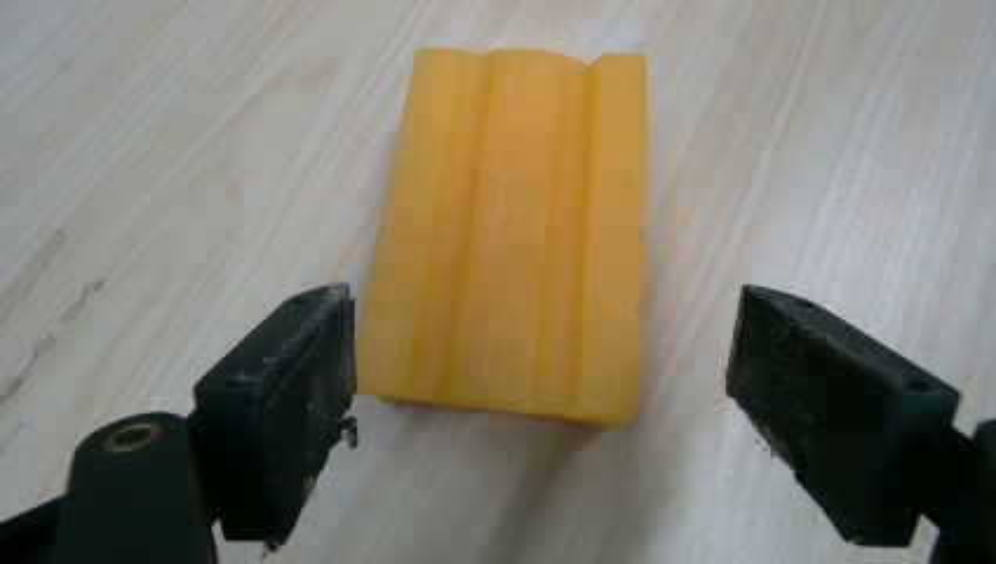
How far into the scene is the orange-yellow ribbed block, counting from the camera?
Looks like 12.7 centimetres.
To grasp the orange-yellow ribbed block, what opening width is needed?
Best guess: 6.8 centimetres.
